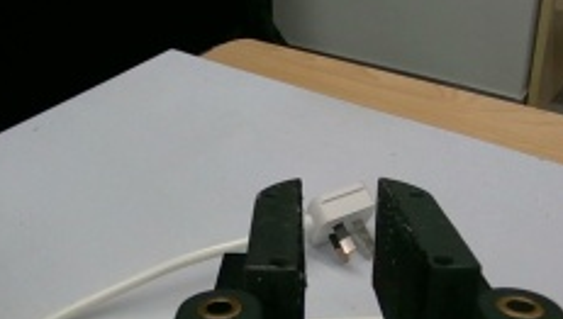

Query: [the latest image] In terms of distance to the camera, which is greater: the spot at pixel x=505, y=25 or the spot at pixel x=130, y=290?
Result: spot at pixel x=505, y=25
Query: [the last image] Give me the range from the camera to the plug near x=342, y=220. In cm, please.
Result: 28.6
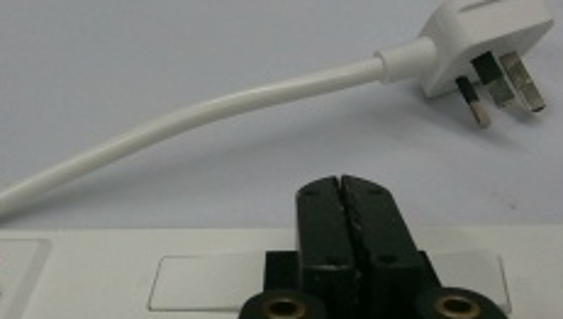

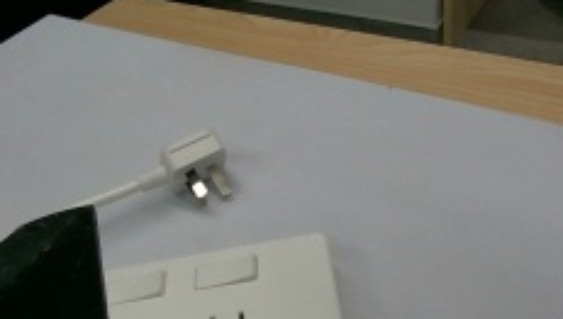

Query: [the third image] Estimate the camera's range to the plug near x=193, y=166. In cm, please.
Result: 30.7
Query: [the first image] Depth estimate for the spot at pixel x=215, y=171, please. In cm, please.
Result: 38.8
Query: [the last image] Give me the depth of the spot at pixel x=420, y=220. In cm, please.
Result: 28.0
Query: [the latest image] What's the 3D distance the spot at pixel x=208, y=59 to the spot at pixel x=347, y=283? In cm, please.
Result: 25.7
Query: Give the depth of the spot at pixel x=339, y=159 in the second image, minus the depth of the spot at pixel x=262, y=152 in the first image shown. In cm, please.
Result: -23.1
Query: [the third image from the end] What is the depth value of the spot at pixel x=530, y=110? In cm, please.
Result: 43.5
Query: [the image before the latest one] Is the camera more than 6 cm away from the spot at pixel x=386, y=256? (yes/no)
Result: yes
